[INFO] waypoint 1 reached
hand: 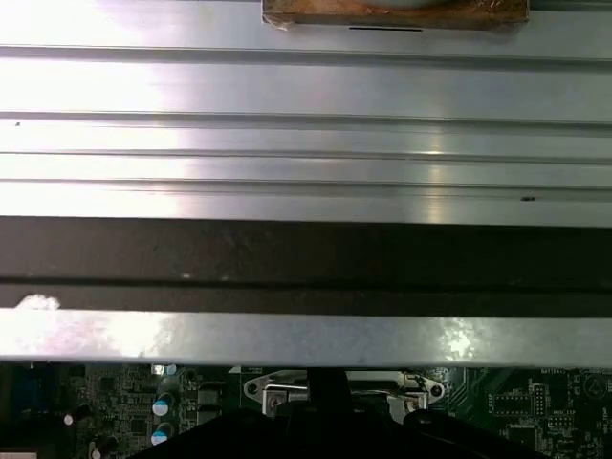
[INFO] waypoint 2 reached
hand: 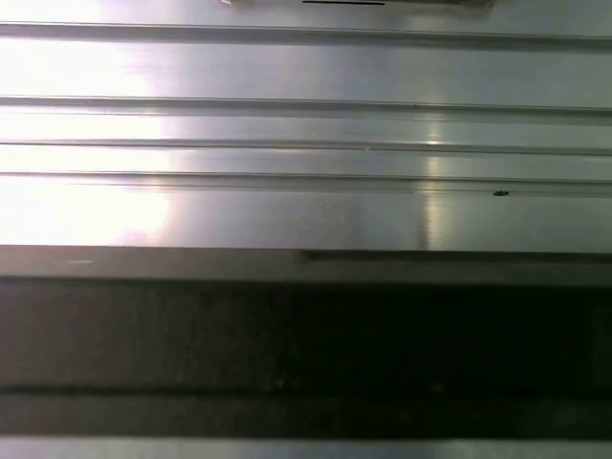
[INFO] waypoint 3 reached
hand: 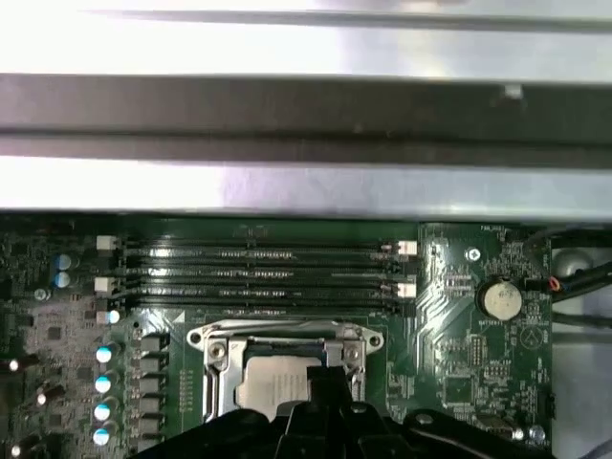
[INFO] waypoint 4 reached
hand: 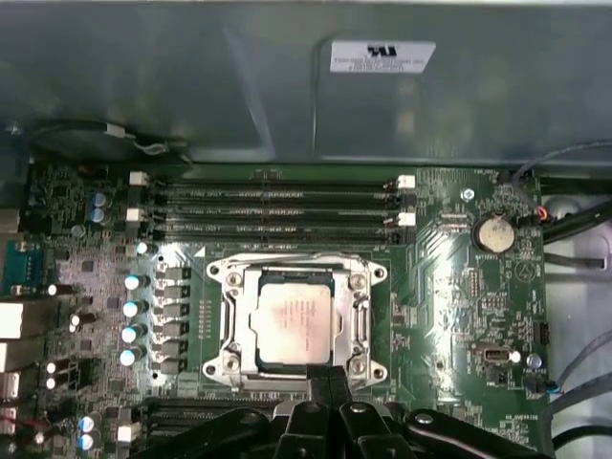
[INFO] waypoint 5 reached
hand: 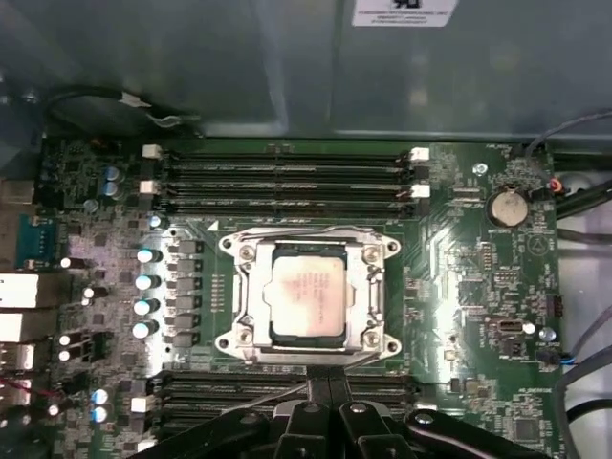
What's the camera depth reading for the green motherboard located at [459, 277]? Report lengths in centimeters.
Approximately 21.5 centimetres
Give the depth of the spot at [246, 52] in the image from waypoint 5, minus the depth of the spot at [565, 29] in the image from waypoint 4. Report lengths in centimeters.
4.1 centimetres
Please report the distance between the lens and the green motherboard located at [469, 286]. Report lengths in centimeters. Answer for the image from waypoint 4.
Approximately 21.6 centimetres
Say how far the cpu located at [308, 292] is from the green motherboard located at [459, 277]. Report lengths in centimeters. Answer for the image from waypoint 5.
Approximately 8.7 centimetres
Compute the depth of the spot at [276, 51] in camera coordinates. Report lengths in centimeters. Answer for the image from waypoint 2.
Approximately 20.5 centimetres
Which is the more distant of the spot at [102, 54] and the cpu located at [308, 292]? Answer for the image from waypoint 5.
The cpu located at [308, 292]
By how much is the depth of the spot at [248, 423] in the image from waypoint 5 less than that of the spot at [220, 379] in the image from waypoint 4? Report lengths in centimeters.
10.9 centimetres
